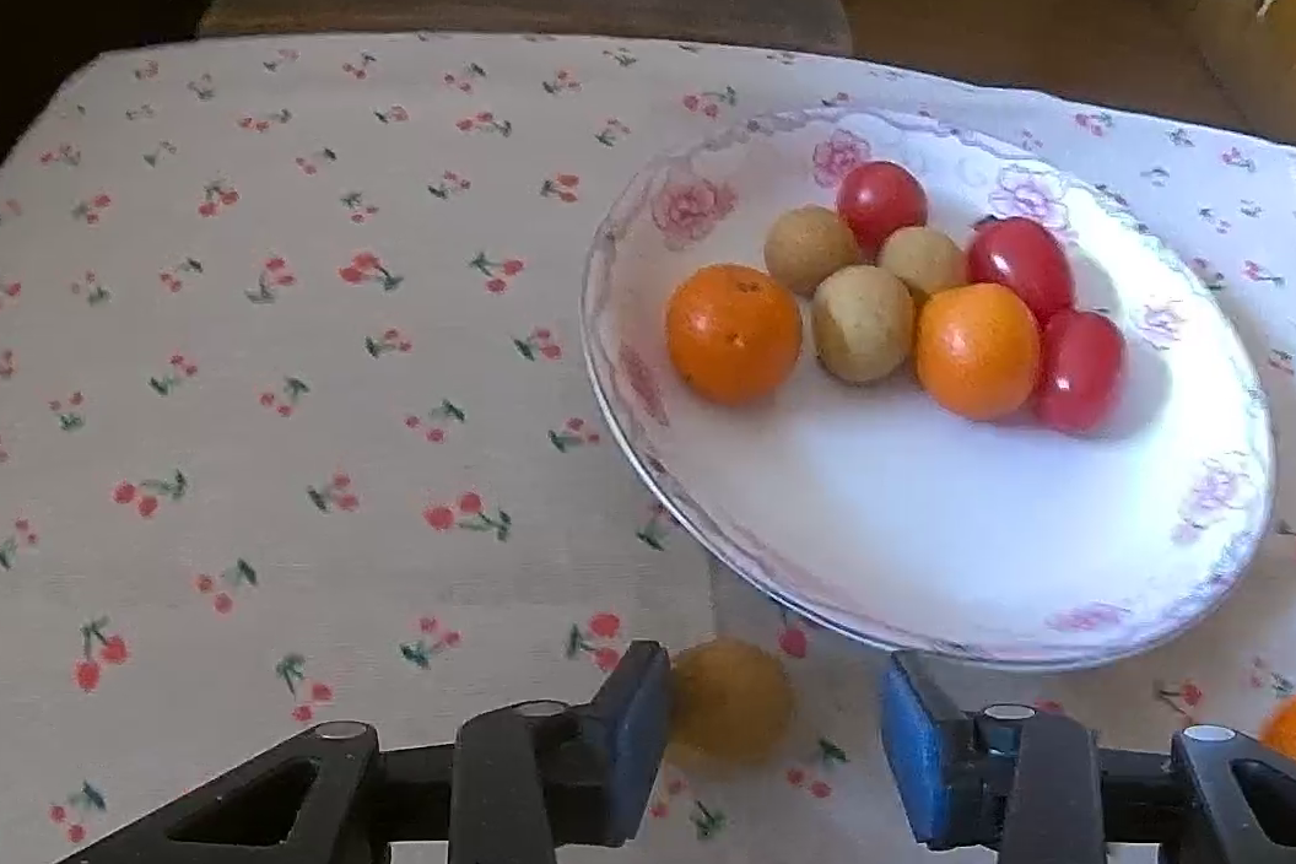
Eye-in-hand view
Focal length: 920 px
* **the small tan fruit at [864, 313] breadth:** 2.6 cm
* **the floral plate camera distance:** 22.5 cm
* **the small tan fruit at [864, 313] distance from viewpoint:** 23.0 cm
